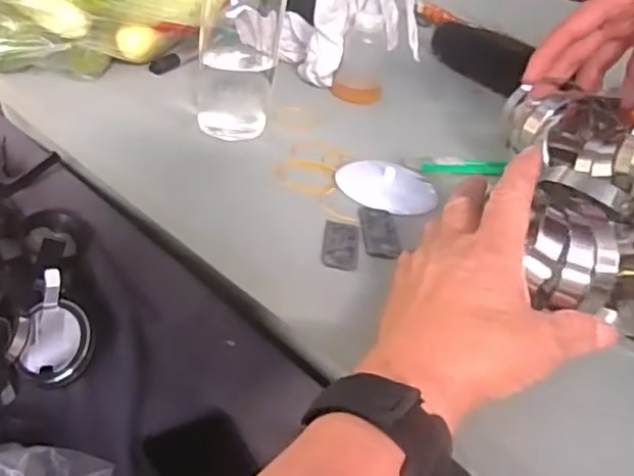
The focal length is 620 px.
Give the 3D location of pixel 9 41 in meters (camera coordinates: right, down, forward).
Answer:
(-0.310, -0.197, 0.559)

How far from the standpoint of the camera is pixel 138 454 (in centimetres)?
48.5

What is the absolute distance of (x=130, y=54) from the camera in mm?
616

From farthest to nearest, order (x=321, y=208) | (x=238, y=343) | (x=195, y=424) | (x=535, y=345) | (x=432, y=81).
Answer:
1. (x=432, y=81)
2. (x=238, y=343)
3. (x=195, y=424)
4. (x=321, y=208)
5. (x=535, y=345)

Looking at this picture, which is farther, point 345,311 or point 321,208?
point 321,208

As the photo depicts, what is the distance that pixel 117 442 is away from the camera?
1.595ft

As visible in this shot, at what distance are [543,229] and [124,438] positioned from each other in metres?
0.340

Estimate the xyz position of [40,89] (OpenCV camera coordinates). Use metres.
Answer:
(-0.277, -0.148, 0.567)

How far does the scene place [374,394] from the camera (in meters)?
0.281

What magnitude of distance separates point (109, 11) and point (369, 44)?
264 millimetres

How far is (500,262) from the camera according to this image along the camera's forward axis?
0.333m

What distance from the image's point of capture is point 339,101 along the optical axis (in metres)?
0.652

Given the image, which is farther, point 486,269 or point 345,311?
point 345,311

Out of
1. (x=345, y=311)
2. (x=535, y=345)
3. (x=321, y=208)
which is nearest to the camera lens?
(x=535, y=345)

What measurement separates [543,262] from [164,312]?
36.3cm

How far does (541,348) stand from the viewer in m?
0.323

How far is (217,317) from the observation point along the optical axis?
24.07 inches

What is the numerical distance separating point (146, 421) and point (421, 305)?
11.21 inches

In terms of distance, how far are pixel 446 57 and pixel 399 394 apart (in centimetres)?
60.5

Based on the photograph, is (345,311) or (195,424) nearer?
(345,311)

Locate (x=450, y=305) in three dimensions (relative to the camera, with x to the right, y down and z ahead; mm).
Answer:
(59, 30, 321)

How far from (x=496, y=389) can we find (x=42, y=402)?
0.364 metres

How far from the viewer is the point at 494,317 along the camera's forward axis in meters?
0.318
